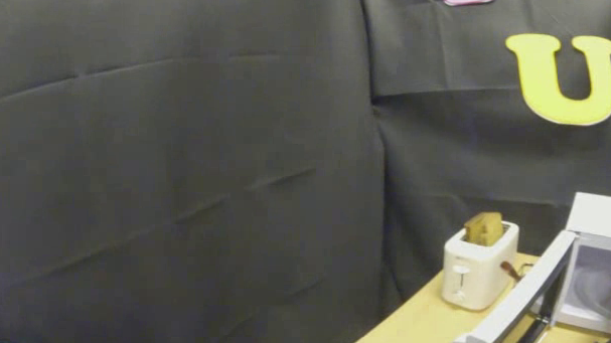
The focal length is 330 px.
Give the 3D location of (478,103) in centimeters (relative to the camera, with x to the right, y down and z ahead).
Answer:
(56.2, -28.1, 94.1)

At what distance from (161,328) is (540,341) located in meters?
0.92

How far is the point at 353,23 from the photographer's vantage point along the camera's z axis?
1161mm

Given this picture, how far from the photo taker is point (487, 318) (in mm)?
294

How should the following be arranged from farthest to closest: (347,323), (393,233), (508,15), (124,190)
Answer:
1. (393,233)
2. (347,323)
3. (508,15)
4. (124,190)

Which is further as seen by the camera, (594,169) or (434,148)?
(434,148)

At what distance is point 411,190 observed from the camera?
3.807 feet

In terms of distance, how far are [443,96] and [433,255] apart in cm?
69.2

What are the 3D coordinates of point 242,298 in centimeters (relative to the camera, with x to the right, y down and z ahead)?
(-18.9, 40.5, 84.1)

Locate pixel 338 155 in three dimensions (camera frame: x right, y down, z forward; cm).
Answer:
(11.0, -6.3, 107.3)

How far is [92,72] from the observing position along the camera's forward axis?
636 millimetres

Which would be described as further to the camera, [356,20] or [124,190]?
[356,20]

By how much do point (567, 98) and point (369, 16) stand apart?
85.1 centimetres

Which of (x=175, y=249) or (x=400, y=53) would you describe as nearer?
(x=175, y=249)

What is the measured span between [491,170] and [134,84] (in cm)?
110.3

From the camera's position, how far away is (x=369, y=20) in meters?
1.21

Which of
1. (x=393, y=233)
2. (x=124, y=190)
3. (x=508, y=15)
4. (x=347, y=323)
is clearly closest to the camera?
(x=124, y=190)

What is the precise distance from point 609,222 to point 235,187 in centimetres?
92.7

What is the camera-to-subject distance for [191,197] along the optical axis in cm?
78.7

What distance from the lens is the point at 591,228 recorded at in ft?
1.43

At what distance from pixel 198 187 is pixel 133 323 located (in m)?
0.44

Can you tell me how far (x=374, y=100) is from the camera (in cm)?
120.2

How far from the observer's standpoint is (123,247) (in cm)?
67.1
